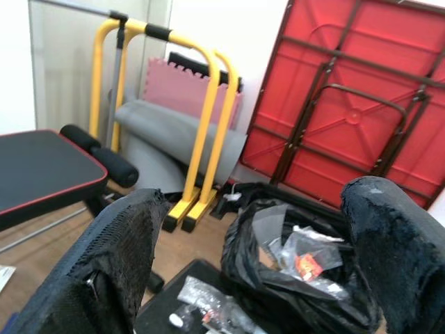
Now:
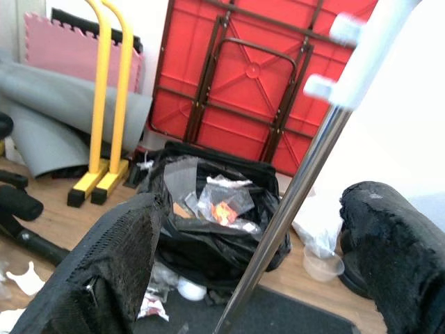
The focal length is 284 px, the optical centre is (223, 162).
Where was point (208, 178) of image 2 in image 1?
[296, 227]
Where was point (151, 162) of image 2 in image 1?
[238, 195]
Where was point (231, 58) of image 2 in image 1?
[331, 102]
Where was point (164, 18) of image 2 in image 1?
[267, 61]
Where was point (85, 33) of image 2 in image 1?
[195, 73]
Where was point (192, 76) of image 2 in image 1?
[288, 117]
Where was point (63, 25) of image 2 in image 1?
[177, 67]
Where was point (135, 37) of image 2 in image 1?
[238, 79]
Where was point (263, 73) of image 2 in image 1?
[365, 120]
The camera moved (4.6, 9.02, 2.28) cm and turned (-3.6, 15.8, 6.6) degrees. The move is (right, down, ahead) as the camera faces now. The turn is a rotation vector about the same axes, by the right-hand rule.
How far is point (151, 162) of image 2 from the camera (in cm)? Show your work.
Match in image 1: (238, 195)
Lens distortion: small
Corrected for the turn = (238, 195) rotated by (3.6, -15.8, -6.6) degrees = (162, 180)
Disparity in y = 180 - 162 = 18 px
Pixels from centre = 180 - 162 = 18 px
Depth = (focal length * move down - pixels from centre * move ahead) / disparity = (284 * 9.02 - 18 * 2.28) / 18 = (2561.68 - 41.04) / 18 = 2520.64 / 18 = 140.0 cm
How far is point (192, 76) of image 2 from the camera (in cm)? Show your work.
Match in image 1: (288, 117)
Lens distortion: small
Corrected for the turn = (288, 117) rotated by (3.6, -15.8, -6.6) degrees = (202, 97)
Disparity in y = 97 - 76 = 21 px
Pixels from centre = 97 - 162 = -65 px
Depth = (focal length * move down - pixels from centre * move ahead) / disparity = (284 * 9.02 - (-65) * 2.28) / 21 = (2561.68 - (-148.2)) / 21 = 2709.88 / 21 = 129.0 cm
